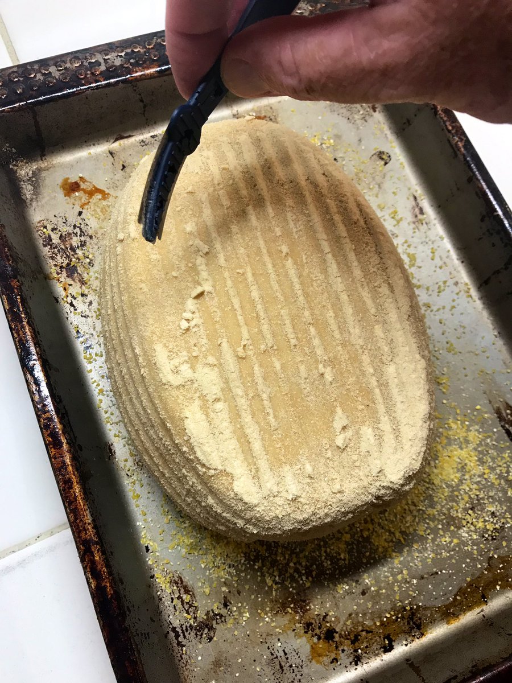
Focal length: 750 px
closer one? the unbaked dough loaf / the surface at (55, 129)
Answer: the unbaked dough loaf
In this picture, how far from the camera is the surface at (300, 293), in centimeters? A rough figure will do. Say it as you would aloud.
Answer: forty centimetres
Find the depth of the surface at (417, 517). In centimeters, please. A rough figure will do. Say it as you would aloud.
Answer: forty-five centimetres
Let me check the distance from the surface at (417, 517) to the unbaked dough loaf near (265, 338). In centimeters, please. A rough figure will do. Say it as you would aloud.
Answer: fifteen centimetres
